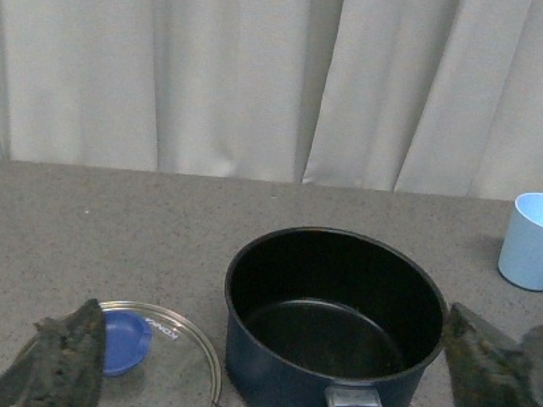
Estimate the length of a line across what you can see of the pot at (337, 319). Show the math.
True size ~ 14.0 cm
Opposite edges: (228, 370), (416, 383)
Apparent size = sqrt((416 - 228)**2 + (383 - 370)**2) = 188 px
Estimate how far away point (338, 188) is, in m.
0.714
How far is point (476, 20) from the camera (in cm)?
57.1
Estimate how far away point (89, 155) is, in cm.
71.3
